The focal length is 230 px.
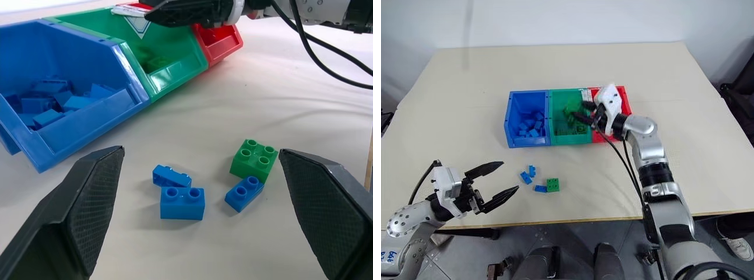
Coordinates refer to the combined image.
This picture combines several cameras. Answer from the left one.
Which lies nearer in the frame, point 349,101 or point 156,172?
point 156,172

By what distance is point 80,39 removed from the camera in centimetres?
23.8

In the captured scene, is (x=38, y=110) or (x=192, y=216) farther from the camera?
(x=38, y=110)

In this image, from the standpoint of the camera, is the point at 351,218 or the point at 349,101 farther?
the point at 349,101

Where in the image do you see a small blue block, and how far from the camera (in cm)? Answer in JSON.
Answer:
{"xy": [244, 192], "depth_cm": 17.9}

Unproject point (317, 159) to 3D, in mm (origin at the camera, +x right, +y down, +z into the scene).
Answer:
(47, 7, 82)

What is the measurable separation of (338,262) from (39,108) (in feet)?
0.879

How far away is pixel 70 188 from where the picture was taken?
0.213ft

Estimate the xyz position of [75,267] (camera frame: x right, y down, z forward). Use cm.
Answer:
(-3.1, 3.5, 6.3)

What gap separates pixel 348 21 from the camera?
247 mm

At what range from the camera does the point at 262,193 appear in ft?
0.630

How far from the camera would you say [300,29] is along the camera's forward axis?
0.847ft

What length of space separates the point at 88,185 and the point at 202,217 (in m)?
0.117

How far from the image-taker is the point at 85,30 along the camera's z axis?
24.6 cm

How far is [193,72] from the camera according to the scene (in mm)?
293

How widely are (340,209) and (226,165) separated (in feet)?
0.481

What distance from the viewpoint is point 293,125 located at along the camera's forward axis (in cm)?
25.6

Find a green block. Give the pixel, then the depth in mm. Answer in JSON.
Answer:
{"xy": [254, 158], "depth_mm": 203}

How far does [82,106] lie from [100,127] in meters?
0.039
